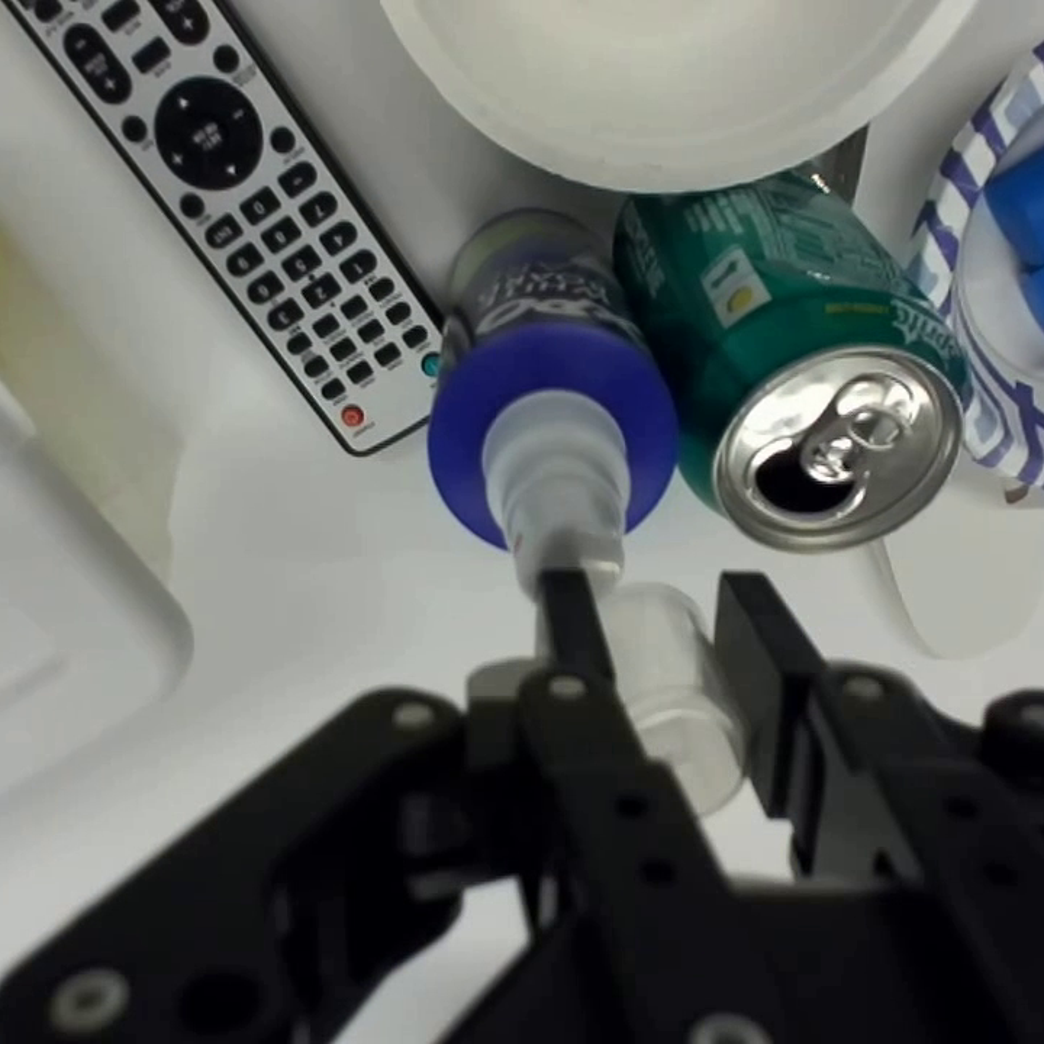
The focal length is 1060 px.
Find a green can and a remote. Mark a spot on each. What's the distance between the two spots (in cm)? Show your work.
Green can: pixel (806, 350), depth ~ 21.8 cm
Remote: pixel (163, 67), depth ~ 28.6 cm
Offset across the image ~ 17.4 cm
Depth offset = 28.6 - 21.8 = 6.8 cm
Distance = sqrt(offset across the image**2 + depth offset**2) = sqrt(17.4**2 + 6.8**2) = 18.7 cm
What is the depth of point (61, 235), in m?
0.33
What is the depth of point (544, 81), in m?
0.27
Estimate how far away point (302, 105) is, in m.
0.31
